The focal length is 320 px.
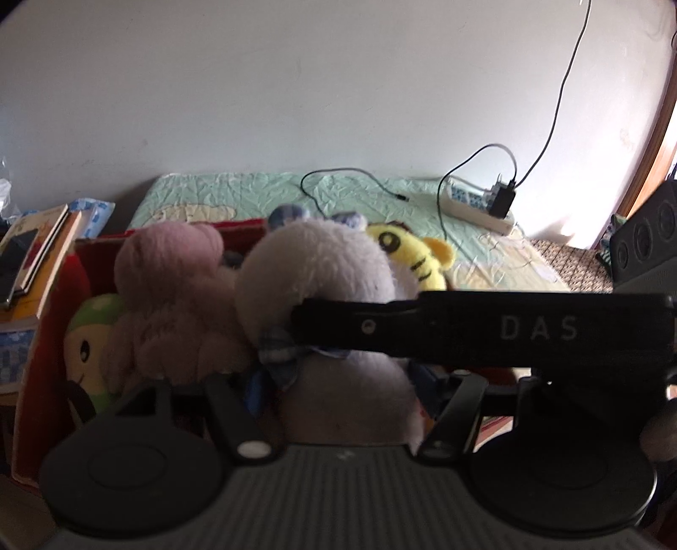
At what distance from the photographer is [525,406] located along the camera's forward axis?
0.239 ft

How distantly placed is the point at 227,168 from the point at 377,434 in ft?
1.94

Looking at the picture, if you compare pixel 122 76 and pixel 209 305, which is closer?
pixel 209 305

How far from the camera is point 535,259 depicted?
1.807ft

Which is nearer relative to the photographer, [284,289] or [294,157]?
[284,289]

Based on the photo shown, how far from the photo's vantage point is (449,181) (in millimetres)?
671

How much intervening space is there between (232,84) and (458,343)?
579mm

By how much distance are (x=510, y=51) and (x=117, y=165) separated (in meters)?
0.89

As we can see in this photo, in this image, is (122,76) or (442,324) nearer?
(442,324)

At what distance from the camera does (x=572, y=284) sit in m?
0.76

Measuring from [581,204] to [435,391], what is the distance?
4.010 ft

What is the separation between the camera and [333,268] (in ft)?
0.39

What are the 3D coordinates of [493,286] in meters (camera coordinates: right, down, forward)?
(0.224, 0.007, 0.455)

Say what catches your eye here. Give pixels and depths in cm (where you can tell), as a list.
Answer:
- white plush rabbit [322, 275]: 11.6 cm
- green-capped plush [91, 347]: 13.4 cm
- red box [47, 347]
- green-and-yellow sheet [237, 195]: 50.7 cm
- pink bear plush [174, 292]: 14.0 cm
- power strip [478, 207]: 58.6 cm

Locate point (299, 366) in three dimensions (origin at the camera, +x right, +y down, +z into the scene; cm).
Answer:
(-1.9, 3.2, 11.6)

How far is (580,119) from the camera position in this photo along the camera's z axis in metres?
0.67

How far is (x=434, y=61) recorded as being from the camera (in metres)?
0.51

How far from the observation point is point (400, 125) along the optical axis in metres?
0.60
